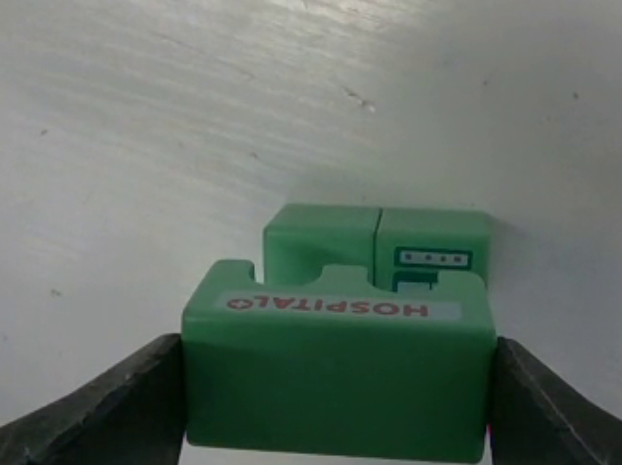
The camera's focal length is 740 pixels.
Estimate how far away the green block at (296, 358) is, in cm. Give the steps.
True span ≈ 5.8 cm
Edges: (185, 353), (488, 368)
Span in the image = sqrt((488 - 185)^2 + (368 - 353)^2) = 303 px
Distance from the camera = focal length * true span / span in the image = 740 * 5.8 / 303 = 14.2 cm
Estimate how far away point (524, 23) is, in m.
0.203
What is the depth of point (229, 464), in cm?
24.9
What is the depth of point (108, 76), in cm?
21.6
